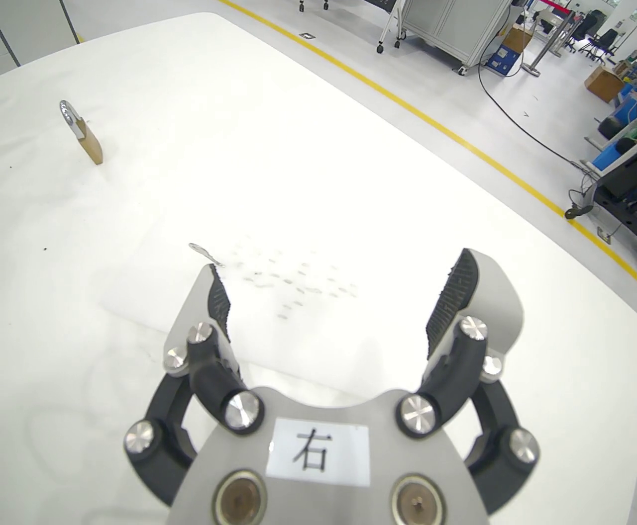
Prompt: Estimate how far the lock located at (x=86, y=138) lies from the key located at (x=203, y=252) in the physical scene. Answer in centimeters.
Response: ~18.4 centimeters

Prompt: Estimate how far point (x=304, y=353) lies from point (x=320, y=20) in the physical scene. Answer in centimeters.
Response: ~362.8 centimeters

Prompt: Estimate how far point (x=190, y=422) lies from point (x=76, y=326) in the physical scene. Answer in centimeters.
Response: ~12.9 centimeters

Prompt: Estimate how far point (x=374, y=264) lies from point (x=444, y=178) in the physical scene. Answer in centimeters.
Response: ~19.2 centimeters

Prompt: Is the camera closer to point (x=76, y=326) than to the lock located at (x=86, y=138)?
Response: Yes

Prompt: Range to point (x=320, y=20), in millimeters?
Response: ~2589 millimeters

